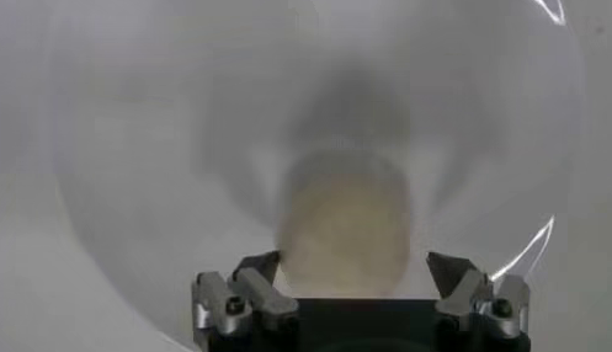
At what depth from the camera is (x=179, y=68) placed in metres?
0.245

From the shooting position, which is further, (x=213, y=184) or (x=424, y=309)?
(x=213, y=184)

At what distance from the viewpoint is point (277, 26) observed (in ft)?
0.812

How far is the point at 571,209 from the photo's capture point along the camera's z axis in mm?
268

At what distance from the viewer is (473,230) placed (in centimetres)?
26.4

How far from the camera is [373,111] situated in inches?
10.05

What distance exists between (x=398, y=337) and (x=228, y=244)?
5.52 inches

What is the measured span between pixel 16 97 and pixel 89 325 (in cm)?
14.3

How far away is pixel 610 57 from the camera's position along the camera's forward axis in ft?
0.868

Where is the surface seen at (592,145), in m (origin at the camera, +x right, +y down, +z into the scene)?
(0.204, -0.021, 0.269)

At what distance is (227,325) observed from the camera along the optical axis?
14.3 cm

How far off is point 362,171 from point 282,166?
5.1 centimetres

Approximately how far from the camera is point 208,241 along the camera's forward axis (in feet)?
0.837

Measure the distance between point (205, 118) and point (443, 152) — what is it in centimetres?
15.4

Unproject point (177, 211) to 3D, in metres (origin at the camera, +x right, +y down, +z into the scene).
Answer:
(-0.077, 0.021, 0.253)

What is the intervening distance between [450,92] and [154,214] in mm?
202

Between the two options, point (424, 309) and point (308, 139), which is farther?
point (308, 139)

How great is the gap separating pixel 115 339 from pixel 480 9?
0.313 meters

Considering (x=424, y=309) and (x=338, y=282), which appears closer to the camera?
(x=424, y=309)

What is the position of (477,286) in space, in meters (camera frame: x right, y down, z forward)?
(0.074, 0.047, 0.169)

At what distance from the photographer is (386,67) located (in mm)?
254
